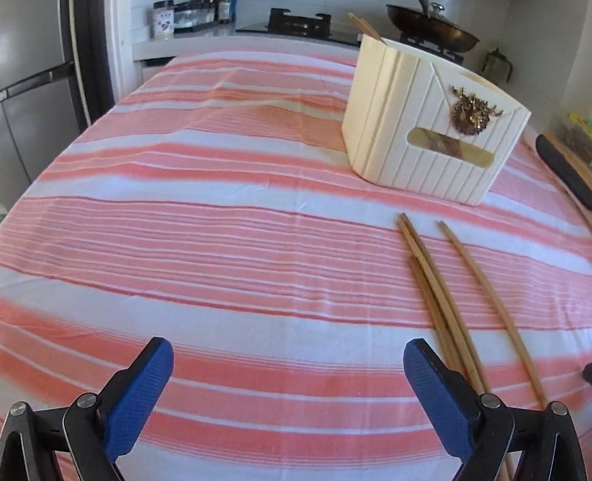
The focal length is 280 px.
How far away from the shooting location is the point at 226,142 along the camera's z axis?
26.3 centimetres

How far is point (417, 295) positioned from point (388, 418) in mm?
85

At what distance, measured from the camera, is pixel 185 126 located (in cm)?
28.2

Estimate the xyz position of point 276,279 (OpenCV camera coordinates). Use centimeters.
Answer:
(-1.2, 2.4, 16.9)

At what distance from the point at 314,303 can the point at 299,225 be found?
0.063 meters

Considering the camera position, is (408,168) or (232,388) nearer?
(232,388)

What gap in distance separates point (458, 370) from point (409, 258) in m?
0.088

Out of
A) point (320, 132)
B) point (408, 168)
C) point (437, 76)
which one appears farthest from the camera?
point (320, 132)

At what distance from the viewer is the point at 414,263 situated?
0.192 m

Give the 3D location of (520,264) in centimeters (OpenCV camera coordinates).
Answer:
(22.3, 1.9, 21.5)

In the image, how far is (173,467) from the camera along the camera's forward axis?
0.089 metres

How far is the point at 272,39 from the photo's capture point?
0.515 m

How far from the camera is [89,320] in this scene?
12.9 cm

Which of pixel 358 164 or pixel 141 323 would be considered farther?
pixel 358 164

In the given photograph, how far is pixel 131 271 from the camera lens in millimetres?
157

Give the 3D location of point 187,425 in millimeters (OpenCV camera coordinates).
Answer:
(-51, 87, 105)

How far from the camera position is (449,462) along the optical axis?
0.101 metres

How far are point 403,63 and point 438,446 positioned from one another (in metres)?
0.251

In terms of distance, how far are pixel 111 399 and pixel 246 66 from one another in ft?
1.907

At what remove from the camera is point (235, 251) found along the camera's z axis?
0.179 metres

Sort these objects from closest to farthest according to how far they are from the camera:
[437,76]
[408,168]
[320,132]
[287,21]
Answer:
[437,76] → [408,168] → [320,132] → [287,21]

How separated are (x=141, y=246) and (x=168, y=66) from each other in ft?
1.764

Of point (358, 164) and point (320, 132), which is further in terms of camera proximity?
point (320, 132)
